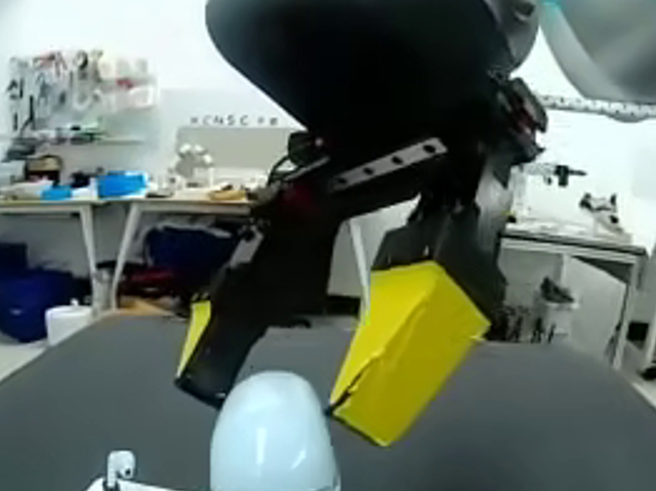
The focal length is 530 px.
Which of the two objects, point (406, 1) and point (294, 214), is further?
point (294, 214)

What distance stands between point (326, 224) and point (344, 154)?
0.037m

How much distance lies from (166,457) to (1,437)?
0.148 meters

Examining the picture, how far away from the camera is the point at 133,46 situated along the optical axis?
120.77 inches

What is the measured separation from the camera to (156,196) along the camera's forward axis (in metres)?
2.701

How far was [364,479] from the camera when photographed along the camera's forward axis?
1.157 ft

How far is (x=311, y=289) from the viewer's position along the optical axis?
0.229m

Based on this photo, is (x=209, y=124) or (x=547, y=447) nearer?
(x=547, y=447)

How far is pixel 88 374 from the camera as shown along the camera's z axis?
49.2 cm

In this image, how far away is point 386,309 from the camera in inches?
4.63

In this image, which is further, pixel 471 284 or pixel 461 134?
pixel 461 134

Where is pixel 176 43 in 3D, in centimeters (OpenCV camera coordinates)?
(-91.2, -128.2, 304.5)

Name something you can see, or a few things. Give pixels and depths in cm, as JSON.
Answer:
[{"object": "pale blue earbud case", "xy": [276, 482], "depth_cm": 7.9}]

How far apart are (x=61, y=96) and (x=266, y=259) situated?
354.3 centimetres

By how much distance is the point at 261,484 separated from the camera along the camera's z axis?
7.9 cm

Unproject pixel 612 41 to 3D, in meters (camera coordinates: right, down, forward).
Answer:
(0.158, -0.117, 0.248)

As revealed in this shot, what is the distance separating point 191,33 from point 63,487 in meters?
3.171

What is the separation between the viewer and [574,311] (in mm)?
2777
